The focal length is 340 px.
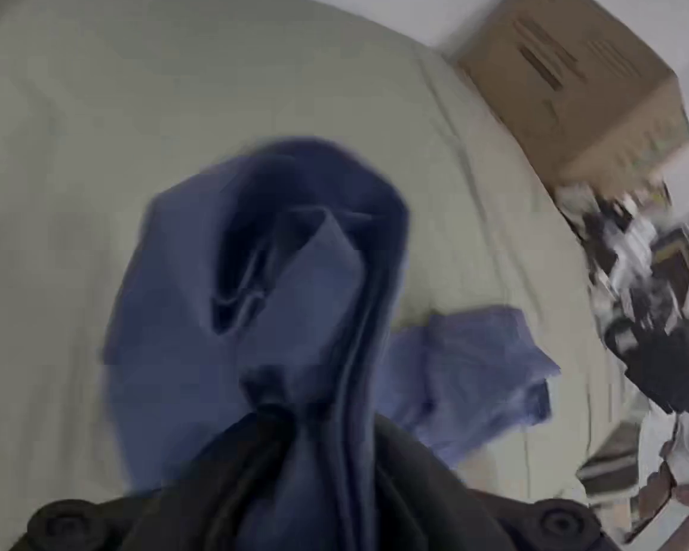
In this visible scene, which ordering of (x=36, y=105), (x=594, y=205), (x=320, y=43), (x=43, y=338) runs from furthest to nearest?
(x=594, y=205), (x=320, y=43), (x=36, y=105), (x=43, y=338)

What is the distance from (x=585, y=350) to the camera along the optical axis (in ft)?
1.84

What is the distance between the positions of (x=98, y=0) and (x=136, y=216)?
1.745 feet

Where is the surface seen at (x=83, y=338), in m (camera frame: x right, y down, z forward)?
(-0.186, 0.049, 0.194)

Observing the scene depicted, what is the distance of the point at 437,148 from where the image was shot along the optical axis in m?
0.59

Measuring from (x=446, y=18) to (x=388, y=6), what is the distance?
0.687ft

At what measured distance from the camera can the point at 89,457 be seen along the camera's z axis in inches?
6.38

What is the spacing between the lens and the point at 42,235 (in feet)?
0.67

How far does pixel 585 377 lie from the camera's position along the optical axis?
1.700 feet

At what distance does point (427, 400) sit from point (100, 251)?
0.32 metres

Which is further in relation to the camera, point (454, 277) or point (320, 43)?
point (320, 43)

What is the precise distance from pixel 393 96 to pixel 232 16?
0.36m

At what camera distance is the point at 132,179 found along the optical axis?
0.882 feet

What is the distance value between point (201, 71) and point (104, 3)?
30.7cm

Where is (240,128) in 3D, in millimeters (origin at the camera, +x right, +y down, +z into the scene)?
(-123, -176, 368)

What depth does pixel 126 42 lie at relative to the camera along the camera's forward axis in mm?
347

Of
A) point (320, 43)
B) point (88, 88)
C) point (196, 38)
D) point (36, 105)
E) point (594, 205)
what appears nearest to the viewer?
point (36, 105)

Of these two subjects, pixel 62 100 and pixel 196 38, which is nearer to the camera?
pixel 62 100

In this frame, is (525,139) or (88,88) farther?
(525,139)

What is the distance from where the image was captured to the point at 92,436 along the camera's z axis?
0.17 metres

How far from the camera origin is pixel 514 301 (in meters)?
0.48

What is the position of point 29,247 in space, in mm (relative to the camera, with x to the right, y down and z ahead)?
(-251, -18, 193)

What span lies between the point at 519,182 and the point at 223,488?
0.86 metres
